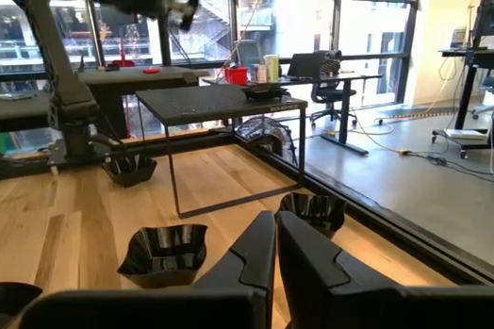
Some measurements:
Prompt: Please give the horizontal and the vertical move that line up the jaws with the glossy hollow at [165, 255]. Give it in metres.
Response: 0.109 meters left, 0.163 meters down

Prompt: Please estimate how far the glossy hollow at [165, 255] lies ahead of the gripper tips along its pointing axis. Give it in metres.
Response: Around 0.203 meters

